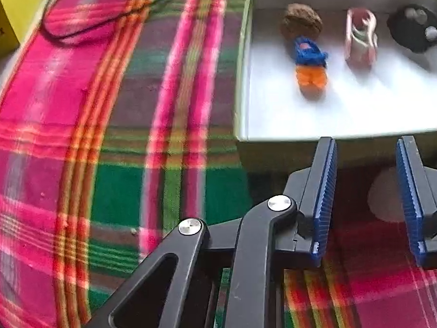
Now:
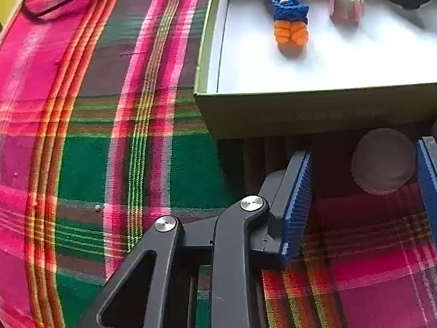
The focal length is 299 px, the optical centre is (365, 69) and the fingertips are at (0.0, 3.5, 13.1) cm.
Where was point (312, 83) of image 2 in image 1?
[332, 126]
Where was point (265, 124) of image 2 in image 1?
[294, 162]
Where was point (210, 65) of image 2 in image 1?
[243, 108]
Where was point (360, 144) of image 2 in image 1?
[376, 181]
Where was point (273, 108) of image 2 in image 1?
[303, 151]
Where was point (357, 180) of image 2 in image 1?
[373, 210]
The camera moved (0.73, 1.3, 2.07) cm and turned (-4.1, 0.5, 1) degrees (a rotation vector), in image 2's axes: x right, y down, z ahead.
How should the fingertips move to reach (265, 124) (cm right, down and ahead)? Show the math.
Match in image 1: (294, 162)
Lens distortion: small
Without the rotation = (294, 162) rotated by (4.1, -0.5, -1) degrees = (294, 140)
Disparity in x = 294 − 265 = 29 px
Pixels from centre = 294 − 365 = -71 px
Depth = (focal length × move right − pixels from centre × move ahead) / disparity = (299 × 0.73 − (-71) × 2.07) / 29 = (218.27 − (-146.97)) / 29 = 365.24 / 29 = 12.6 cm
Right of the camera ≈ -4.4 cm
Down from the camera ≈ 2.4 cm
From the fingertips = (right, down, depth) − fingertips = (-4.4, 2.4, 12.6) − (0.0, 3.5, 13.1) = (-4.4, -1.1, -0.5) cm
Would the fingertips close on that exact spot? maybe
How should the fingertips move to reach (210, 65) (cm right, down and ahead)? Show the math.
Match in image 1: (243, 108)
Lens distortion: too large to triangulate
Depth ≈ 12.7 cm
Right of the camera ≈ -7.3 cm
Down from the camera ≈ -0.2 cm
From the fingertips = (right, down, depth) − fingertips = (-7.3, -0.2, 12.7) − (0.0, 3.5, 13.1) = (-7.3, -3.7, -0.4) cm
Would the fingertips close on that exact spot? no
